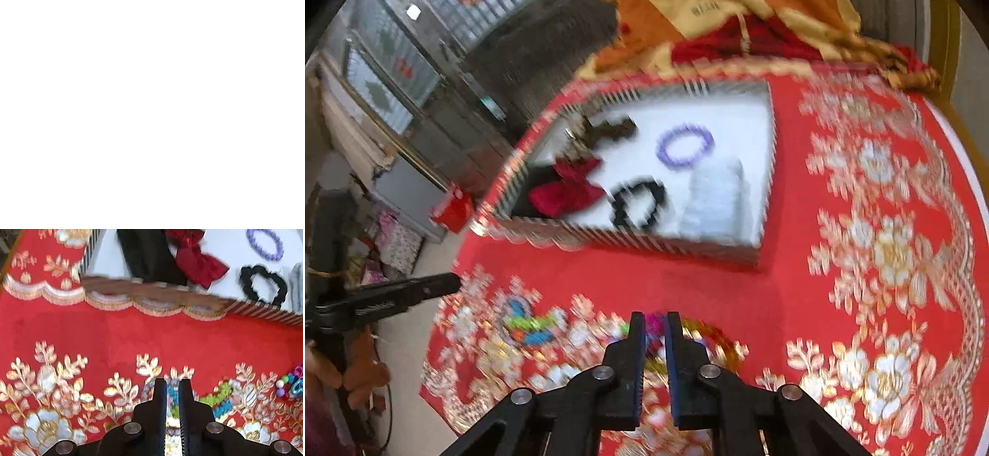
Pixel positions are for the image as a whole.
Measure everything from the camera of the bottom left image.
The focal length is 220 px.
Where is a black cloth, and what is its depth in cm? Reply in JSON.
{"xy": [148, 251], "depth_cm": 19.1}
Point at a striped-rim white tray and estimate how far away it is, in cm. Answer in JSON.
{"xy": [275, 312], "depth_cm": 22.2}
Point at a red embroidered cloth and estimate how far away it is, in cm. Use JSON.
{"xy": [102, 343], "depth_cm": 20.5}
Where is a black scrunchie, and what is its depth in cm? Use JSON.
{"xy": [262, 284], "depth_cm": 26.4}
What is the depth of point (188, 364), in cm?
21.6
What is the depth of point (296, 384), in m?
0.22
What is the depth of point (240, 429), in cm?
20.5
